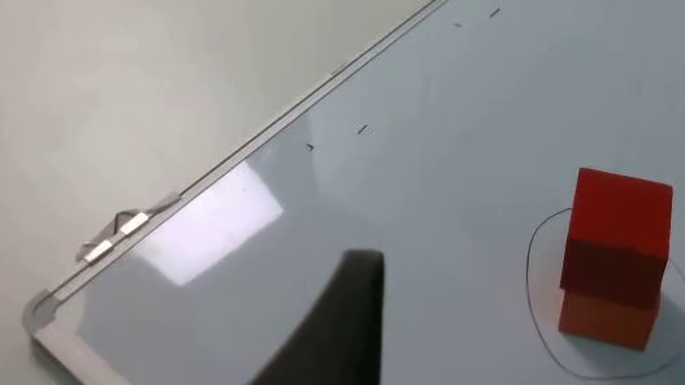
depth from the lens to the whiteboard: 0.665 metres
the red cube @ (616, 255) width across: 0.048 metres
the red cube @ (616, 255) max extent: 0.067 metres
